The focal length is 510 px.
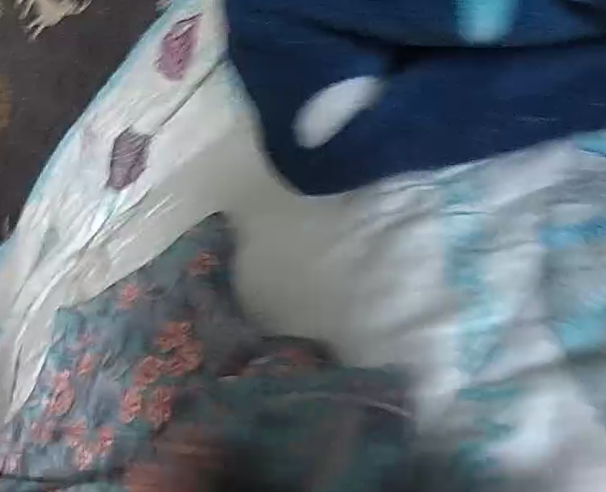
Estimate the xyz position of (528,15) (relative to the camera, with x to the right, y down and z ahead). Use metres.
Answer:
(0.057, -0.063, 0.114)

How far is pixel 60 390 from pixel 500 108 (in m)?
0.305

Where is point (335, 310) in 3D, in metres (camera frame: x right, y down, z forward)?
(0.011, 0.022, 0.173)

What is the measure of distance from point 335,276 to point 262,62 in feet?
0.261

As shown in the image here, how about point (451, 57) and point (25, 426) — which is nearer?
point (451, 57)

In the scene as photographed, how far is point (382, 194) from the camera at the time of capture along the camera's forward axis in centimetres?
19.0

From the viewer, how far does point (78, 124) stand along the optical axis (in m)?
0.860

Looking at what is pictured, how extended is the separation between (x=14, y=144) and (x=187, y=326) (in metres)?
1.102

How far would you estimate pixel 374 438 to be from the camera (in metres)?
0.130

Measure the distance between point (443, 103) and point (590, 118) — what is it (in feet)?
0.155

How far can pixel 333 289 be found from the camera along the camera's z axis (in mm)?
179

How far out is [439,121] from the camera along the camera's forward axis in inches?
6.17

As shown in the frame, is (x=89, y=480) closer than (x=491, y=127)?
No

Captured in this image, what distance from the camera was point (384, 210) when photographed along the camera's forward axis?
184 millimetres

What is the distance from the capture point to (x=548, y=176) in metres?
0.144

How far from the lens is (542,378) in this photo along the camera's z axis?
4.37 inches

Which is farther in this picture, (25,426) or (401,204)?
(25,426)
